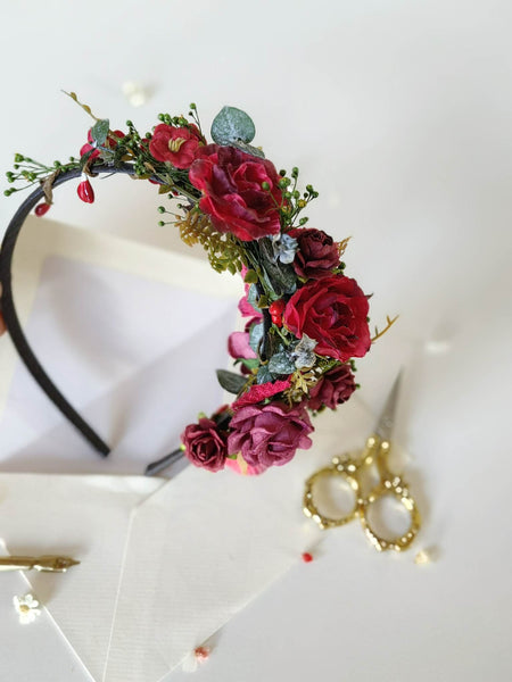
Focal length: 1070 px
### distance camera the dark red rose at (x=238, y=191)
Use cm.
39.7 centimeters or so.

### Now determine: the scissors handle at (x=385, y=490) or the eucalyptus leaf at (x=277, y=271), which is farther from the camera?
The scissors handle is the farther one.

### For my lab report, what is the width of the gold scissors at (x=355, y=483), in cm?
My estimate is 4.7 centimeters.

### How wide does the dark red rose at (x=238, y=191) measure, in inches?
1.6 inches

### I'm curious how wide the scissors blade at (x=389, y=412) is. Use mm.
About 7 millimeters, judging by the image.

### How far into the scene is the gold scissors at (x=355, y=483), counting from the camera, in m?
Depth: 0.514 meters.

